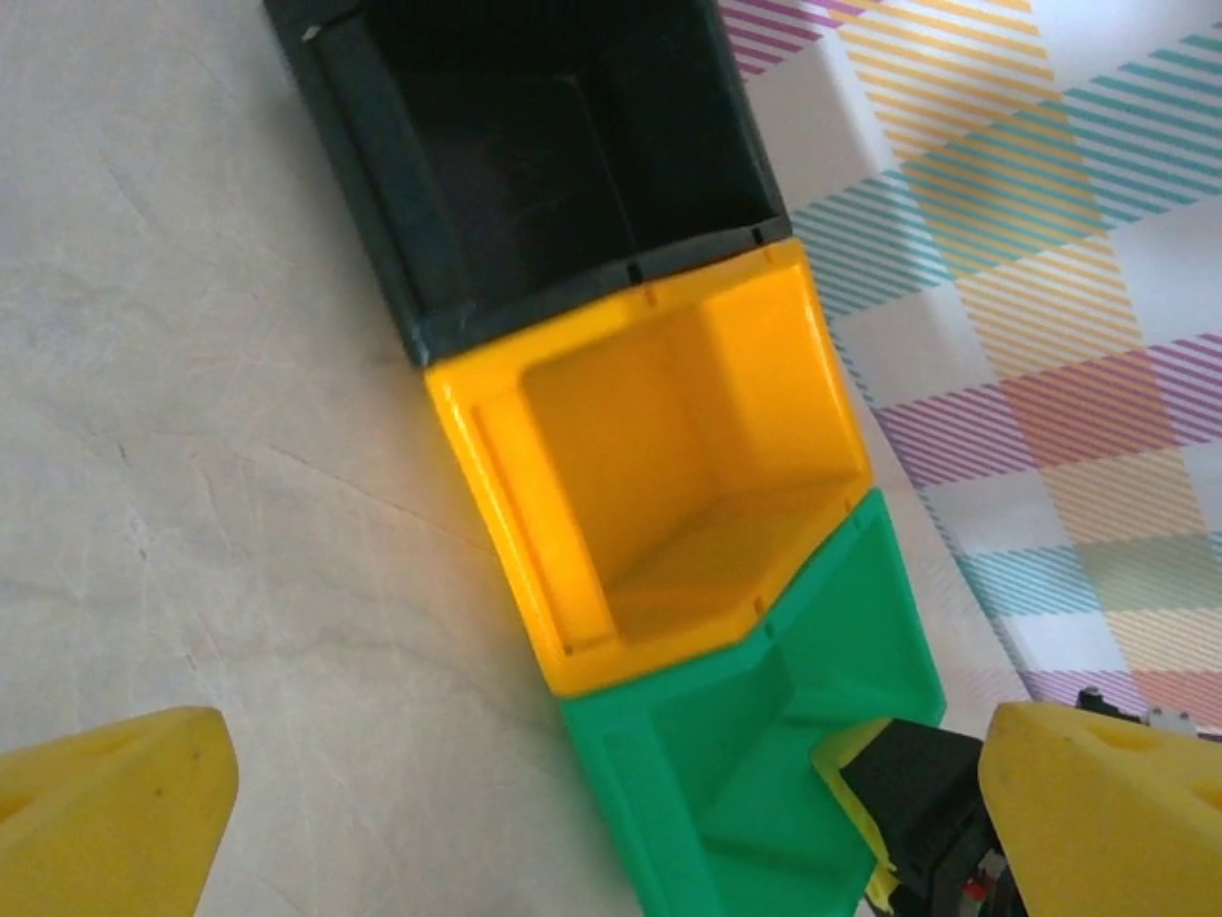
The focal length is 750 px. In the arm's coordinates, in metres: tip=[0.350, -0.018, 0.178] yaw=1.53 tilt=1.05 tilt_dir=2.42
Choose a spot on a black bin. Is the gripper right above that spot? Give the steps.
Black bin: pixel (541, 157)
Going straight down, the gripper lands at: (153, 711)
Gap right in the picture ≈ 0.118 m
Gap up in the picture ≈ 0.232 m
Picture right, in the arm's axes = (cos(yaw), sin(yaw)) = (cos(1.53), sin(1.53)) = (0.041, 0.999)
Picture up, in the arm's axes = (-sin(yaw), cos(yaw)) = (-0.999, 0.041)
Move = gap right · picture right + gap up · picture up = 0.118 · (0.041, 0.999) + 0.232 · (-0.999, 0.041) = (-0.227, 0.127) m
Goal = tip + move = (0.350, -0.018) + (-0.227, 0.127) = (0.123, 0.109) m
Distance to move = √((-0.227)² + 0.127²) = 0.260 m
Lined up (within 0.02 m)? 0.260 ≥ 0.02, so no
